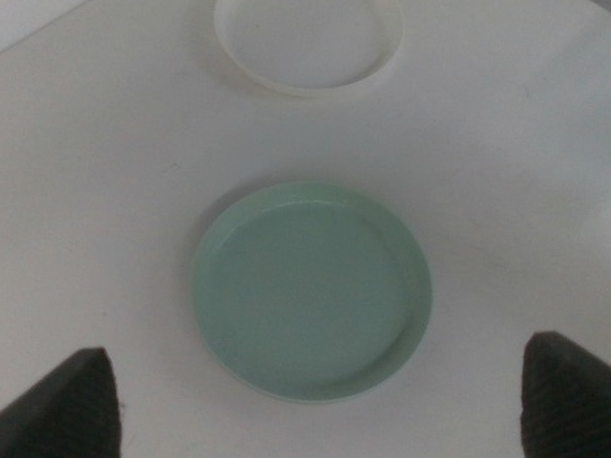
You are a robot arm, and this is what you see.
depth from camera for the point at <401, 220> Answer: 56.5 cm
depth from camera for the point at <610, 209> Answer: 60.0 cm
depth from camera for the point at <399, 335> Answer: 52.2 cm
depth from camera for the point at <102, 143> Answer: 61.8 cm
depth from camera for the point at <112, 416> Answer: 11.8 cm
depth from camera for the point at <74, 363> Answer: 11.0 cm
